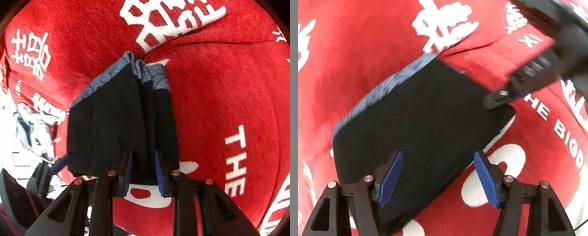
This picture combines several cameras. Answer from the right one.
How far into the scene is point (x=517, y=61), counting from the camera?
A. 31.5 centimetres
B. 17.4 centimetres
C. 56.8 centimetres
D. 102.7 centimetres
A. 31.5 centimetres
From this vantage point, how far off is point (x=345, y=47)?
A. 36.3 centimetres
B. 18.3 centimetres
B. 18.3 centimetres
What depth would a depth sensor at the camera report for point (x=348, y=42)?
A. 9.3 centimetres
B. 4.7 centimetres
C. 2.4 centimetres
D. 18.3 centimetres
D. 18.3 centimetres
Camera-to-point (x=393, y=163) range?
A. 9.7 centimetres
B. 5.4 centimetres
A. 9.7 centimetres
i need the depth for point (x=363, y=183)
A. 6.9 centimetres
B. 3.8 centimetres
A. 6.9 centimetres
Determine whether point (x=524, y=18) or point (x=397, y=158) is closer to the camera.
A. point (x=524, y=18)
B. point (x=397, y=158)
B. point (x=397, y=158)
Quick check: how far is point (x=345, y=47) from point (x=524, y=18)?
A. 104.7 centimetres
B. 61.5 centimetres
B. 61.5 centimetres
